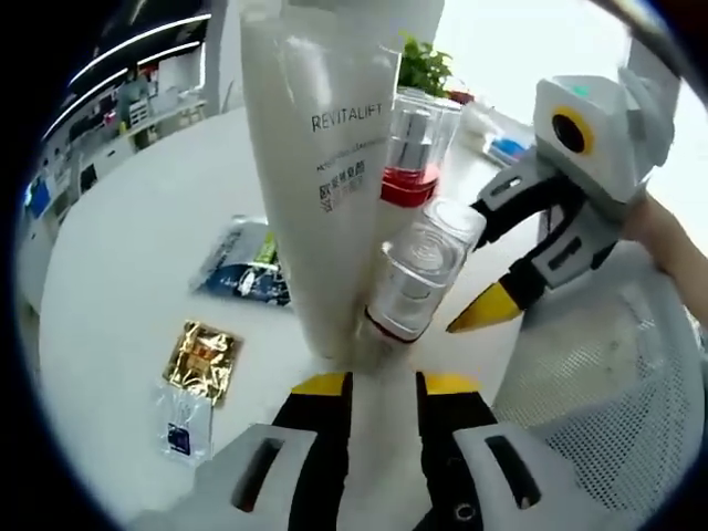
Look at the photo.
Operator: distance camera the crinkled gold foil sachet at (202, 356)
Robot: 0.142 metres.
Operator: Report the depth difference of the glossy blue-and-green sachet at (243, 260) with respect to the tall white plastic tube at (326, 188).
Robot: 0.153 metres.
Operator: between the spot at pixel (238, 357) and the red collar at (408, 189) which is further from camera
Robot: The spot at pixel (238, 357).
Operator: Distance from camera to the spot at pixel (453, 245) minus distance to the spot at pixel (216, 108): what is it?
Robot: -1.440 metres.
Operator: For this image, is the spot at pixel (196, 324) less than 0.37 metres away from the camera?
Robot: Yes.
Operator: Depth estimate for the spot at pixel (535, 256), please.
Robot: 0.112 metres.
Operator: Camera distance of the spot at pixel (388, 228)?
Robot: 0.101 metres.
